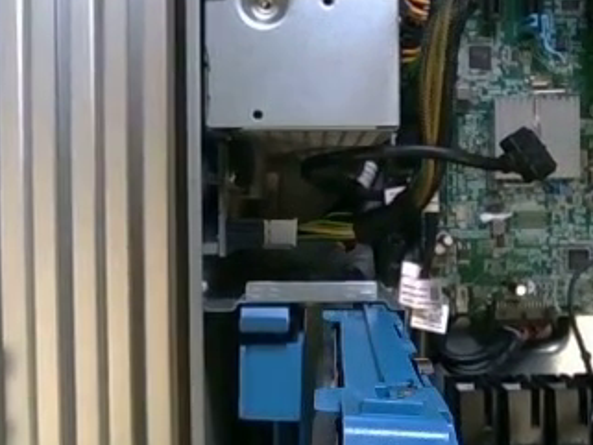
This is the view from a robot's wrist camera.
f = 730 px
[INFO] estimated depth of point (156, 388): 41.0 centimetres.
[INFO] depth to point (466, 353): 37.8 centimetres.
[INFO] farther of point (372, 194) and point (187, 252): Point (372, 194).
[INFO] point (181, 63) camera range: 23.4 centimetres.
